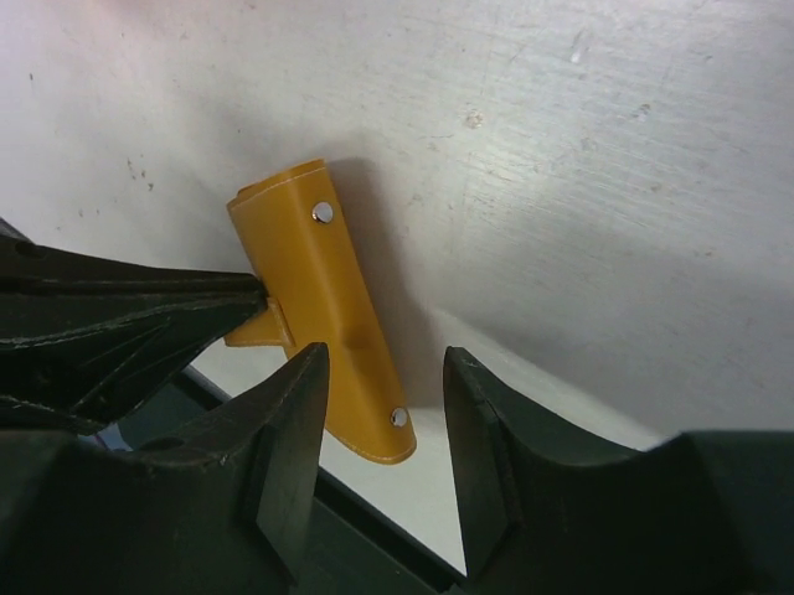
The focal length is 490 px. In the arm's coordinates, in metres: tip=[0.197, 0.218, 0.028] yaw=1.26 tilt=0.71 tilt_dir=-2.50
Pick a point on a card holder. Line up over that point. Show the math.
Card holder: at (325, 310)
Going straight down, the gripper lands at: (435, 317)
Offset right in the image ≈ -0.029 m
Offset up in the image ≈ 0.004 m
Image right, in the arm's axes = (cos(yaw), sin(yaw)) = (cos(1.26), sin(1.26)) = (0.306, 0.952)
Image up, in the arm's axes = (-sin(yaw), cos(yaw)) = (-0.952, 0.306)
Move = offset right * image right + offset up * image up = -0.029 * (0.306, 0.952) + 0.004 * (-0.952, 0.306) = (-0.013, -0.026) m
New position = tip + move = (0.197, 0.218) + (-0.013, -0.026) = (0.184, 0.192) m
Distance to move = sqrt((-0.013)^2 + (-0.026)^2) = 0.029 m
Lined up already (within 0.02 m)? 0.029 >= 0.02, so no
